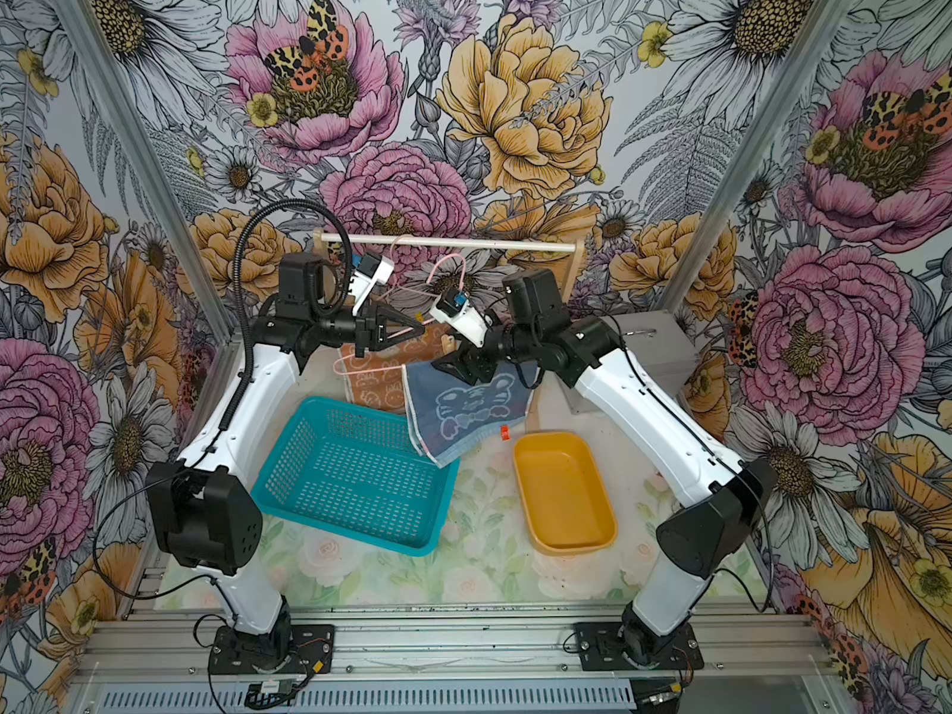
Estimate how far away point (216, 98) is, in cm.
83.7
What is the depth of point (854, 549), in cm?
70.7
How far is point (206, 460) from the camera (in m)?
0.469
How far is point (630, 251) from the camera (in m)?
1.095
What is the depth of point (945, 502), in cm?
58.7
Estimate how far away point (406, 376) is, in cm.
76.8
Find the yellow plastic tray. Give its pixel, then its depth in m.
(566, 498), 0.923 m
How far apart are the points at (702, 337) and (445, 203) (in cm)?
68.4
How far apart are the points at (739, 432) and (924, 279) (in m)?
0.429
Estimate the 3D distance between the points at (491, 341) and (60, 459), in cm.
69.3
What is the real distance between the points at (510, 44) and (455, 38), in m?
0.096
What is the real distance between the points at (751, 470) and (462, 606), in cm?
55.1
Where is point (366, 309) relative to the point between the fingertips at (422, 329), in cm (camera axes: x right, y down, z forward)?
-8.1, -2.6, -3.5
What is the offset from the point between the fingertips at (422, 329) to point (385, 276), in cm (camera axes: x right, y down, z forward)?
-5.3, -7.2, -4.9
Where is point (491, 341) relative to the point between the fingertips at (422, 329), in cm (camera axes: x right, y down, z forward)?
10.0, 2.0, -3.8
